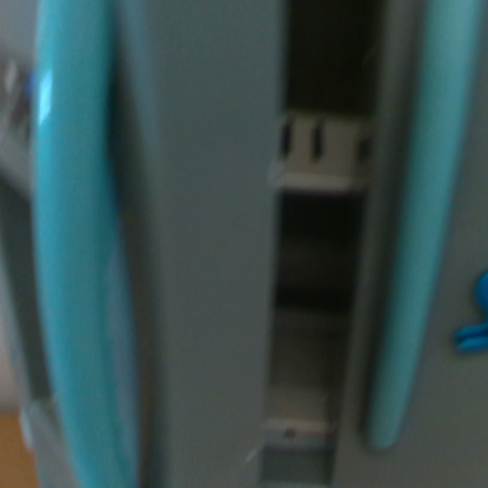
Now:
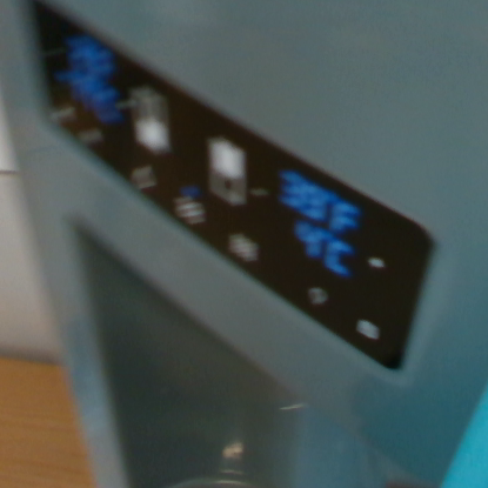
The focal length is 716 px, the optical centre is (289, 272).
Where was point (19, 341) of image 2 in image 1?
out of view
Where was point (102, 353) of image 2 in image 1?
[8, 254]
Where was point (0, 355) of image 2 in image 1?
out of view
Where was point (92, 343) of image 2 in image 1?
[1, 246]
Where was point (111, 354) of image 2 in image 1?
[13, 255]
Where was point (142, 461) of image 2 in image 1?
[40, 357]
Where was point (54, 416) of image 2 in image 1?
out of view
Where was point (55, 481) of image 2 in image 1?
out of view
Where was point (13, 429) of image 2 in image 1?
out of view
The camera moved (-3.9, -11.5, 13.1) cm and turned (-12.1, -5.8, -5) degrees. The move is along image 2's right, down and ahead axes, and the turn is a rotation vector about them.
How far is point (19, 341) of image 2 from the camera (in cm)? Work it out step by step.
Match in image 1: out of view, so can't triangulate
Estimated depth ≈ 58.9 cm
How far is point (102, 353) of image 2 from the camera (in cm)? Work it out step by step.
Match in image 1: (8, 254)
Lens distortion: small
With the camera's turn undone = (8, 254) rotated by (12.1, 5.8, 5) degrees = (91, 81)
Disparity in y = 81 - 353 = -272 px
Pixels from centre = 81 - 272 = -191 px
Depth = (focal length * move down - pixels from centre * move ahead) / disparity = (716 * (-11.5) - (-191) * 13.1) / (-272) = (-8234 - (-2502.1)) / (-272) = -5731.9 / (-272) = 21.1 cm
